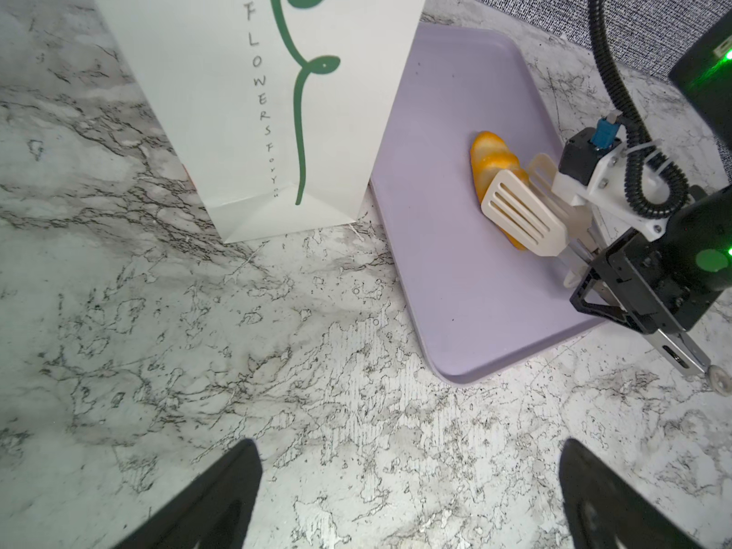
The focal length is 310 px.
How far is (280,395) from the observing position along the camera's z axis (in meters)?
0.238

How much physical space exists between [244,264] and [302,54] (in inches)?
6.36

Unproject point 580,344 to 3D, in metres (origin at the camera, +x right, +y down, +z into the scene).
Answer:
(0.234, 0.072, 0.305)

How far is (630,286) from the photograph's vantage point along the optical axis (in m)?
0.194

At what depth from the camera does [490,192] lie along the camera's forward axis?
296 mm

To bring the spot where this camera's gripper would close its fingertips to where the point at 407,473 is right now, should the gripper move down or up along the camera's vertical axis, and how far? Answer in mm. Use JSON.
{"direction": "down", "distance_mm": 95}

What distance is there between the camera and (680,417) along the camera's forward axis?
1.002 feet

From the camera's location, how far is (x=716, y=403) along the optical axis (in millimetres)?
322

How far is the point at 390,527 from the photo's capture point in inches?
8.89

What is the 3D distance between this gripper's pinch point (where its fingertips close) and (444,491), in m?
0.192

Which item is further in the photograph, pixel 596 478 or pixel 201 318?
pixel 201 318

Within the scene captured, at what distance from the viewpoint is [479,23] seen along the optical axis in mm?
419

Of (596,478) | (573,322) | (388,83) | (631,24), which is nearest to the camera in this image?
(596,478)

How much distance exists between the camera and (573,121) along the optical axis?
1.334 ft

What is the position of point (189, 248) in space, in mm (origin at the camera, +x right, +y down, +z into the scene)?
(-132, -18, 256)

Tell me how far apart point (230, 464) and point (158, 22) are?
132 mm

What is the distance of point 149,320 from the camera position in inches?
9.35

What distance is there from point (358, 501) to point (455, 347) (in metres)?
0.136

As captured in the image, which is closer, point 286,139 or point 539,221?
point 286,139

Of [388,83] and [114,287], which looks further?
[114,287]

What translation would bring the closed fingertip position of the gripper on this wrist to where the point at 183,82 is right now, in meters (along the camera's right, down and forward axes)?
(-0.083, -0.124, 0.043)

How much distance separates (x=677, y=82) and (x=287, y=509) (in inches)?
13.87

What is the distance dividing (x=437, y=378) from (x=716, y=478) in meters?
0.358

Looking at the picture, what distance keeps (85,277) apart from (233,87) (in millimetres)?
180

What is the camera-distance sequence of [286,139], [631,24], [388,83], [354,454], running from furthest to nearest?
[631,24], [354,454], [286,139], [388,83]

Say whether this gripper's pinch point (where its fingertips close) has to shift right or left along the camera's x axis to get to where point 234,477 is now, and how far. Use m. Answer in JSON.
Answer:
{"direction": "left", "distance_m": 0.046}

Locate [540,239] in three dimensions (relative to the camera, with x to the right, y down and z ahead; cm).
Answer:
(17.3, -3.3, 28.3)
